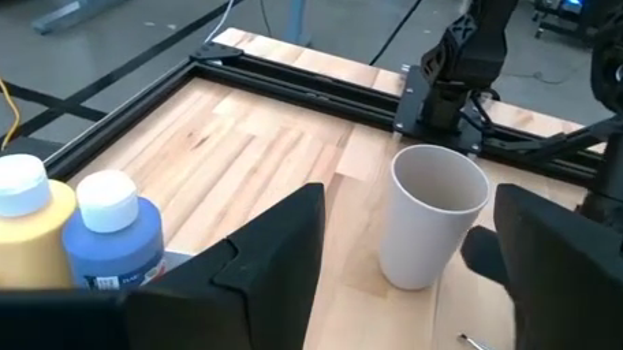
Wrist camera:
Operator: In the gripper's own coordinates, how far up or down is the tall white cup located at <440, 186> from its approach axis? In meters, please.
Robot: down 0.134m
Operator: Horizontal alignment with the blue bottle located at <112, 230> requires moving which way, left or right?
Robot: left
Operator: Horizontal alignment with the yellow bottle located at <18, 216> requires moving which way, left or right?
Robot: left
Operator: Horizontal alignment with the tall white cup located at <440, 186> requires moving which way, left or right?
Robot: right
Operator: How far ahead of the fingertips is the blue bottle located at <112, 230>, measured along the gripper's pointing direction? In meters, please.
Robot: 0.106m
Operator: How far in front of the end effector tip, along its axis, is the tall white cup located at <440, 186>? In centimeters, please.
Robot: 27.2cm
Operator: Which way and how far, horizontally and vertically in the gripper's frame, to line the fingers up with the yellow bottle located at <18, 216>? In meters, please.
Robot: left 0.200m and down 0.068m
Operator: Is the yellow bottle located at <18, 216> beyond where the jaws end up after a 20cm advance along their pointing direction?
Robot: no
